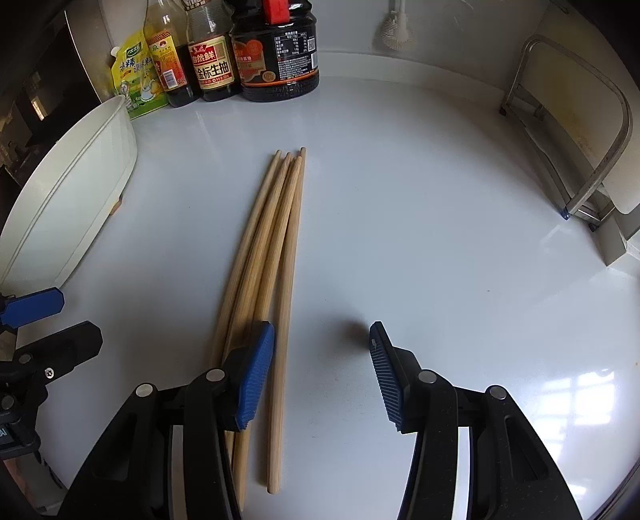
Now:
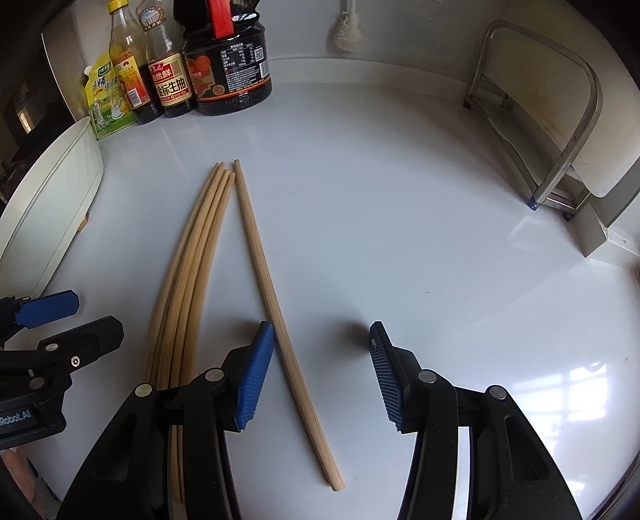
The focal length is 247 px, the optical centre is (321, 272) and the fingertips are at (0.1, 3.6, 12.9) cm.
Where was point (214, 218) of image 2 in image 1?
[263, 209]
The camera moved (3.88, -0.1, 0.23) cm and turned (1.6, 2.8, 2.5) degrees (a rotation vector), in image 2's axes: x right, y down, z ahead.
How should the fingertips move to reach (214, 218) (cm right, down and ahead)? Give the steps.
In image 1: (263, 209)
Lens distortion: too large to triangulate
Depth by eye ≈ 15.6 cm
Right of the camera ≈ -7.4 cm
Down from the camera ≈ -3.8 cm
From the fingertips = (right, down, depth) - fingertips = (-7.4, -3.8, 15.6) - (0.1, 3.6, 12.9) = (-7.5, -7.4, 2.7) cm
Between the fingers? no
